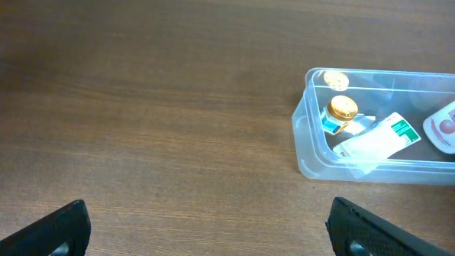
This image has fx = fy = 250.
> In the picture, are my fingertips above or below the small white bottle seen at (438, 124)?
Below
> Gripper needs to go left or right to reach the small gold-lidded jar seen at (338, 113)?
Right
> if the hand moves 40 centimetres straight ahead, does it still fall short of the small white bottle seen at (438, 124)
No
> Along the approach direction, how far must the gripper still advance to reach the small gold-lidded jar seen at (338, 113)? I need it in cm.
25.3 centimetres
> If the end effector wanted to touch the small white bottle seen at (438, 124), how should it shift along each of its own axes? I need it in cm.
Right: 34.2 centimetres / down: 9.0 centimetres / forward: 26.3 centimetres
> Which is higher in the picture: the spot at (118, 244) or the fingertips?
The fingertips
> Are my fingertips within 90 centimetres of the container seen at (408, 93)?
Yes
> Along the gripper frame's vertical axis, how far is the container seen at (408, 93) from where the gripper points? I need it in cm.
Down: 4.5 centimetres
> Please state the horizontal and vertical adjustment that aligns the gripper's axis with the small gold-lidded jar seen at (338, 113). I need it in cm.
Right: 18.1 centimetres / down: 6.9 centimetres
